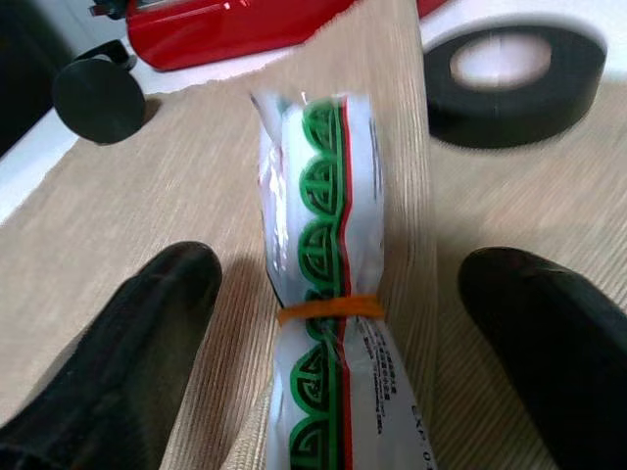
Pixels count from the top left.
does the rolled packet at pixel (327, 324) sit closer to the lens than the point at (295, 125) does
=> yep
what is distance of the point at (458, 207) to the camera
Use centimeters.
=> 13.4
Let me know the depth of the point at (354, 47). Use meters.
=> 0.192
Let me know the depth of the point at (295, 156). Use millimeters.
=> 99
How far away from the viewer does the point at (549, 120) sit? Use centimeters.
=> 13.7
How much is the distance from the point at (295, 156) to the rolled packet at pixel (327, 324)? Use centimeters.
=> 4.4
